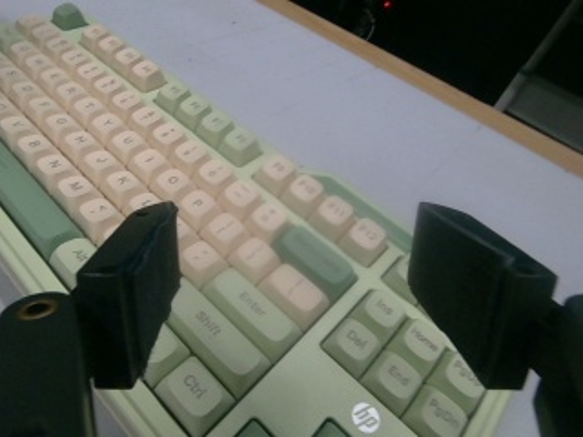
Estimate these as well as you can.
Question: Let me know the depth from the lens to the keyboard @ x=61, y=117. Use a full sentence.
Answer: The depth of the keyboard @ x=61, y=117 is 0.204 m.

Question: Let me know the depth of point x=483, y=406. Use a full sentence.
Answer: The depth of point x=483, y=406 is 0.156 m.

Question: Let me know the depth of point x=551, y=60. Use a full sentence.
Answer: The depth of point x=551, y=60 is 1.375 m.

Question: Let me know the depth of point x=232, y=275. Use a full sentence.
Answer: The depth of point x=232, y=275 is 0.163 m.

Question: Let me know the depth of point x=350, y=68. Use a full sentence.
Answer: The depth of point x=350, y=68 is 0.403 m.

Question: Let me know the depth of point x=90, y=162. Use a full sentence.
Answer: The depth of point x=90, y=162 is 0.187 m.

